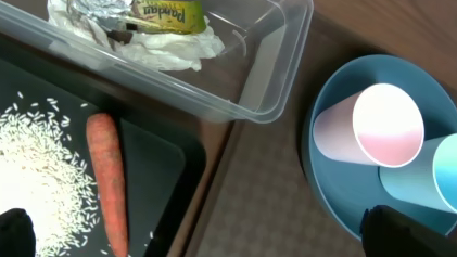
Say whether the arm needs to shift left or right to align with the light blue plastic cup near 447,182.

right

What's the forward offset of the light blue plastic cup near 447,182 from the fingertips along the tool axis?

around 21.5 centimetres

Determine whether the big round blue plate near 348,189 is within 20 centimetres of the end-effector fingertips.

no

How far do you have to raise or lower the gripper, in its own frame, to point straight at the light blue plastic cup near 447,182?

16.1 centimetres down

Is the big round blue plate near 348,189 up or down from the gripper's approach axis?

down

